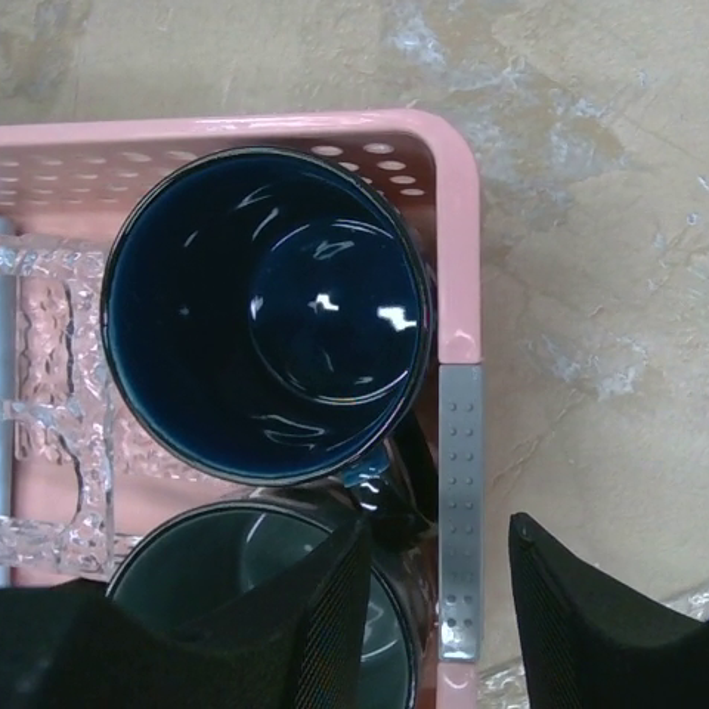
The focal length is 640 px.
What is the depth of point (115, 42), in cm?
26.2
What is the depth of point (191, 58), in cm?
25.8
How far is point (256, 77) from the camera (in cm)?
25.4
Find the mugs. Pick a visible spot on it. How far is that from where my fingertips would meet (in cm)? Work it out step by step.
Where the fingertips would meet: at (439, 521), depth ≈ 14.6 cm
Mugs: at (263, 310), depth ≈ 23.2 cm
Ahead = object depth - fingertip depth = 23.2 - 14.6 = 8.6 cm
Right of the fingertips ≈ -6.5 cm
Down from the fingertips ≈ -5.5 cm
Total distance = sqrt(ahead^2 + right^2 + down^2) = sqrt(8.6^2 + (-6.5)^2 + (-5.5)^2) = 12.1 cm
